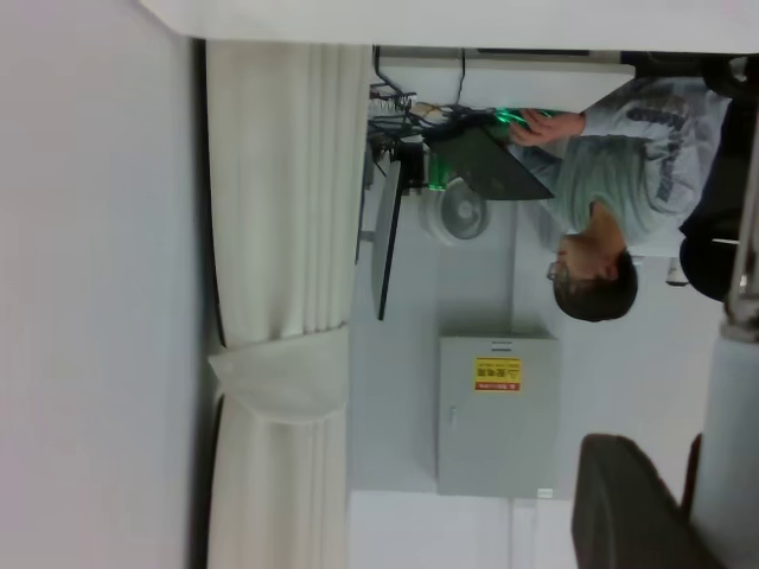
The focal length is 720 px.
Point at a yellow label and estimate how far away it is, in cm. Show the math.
Position in the image: (496, 373)
Edge pixels: (474, 375), (521, 375)
Size in pixels = 521 − 474 = 47 px
Physical size ≈ 22.9 cm
Distance = focal length × physical size ÷ size in pixels = 720 × 22.9 ÷ 47 = 350.8 cm
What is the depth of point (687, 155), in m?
1.915
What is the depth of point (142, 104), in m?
0.658
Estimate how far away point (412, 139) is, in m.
2.158
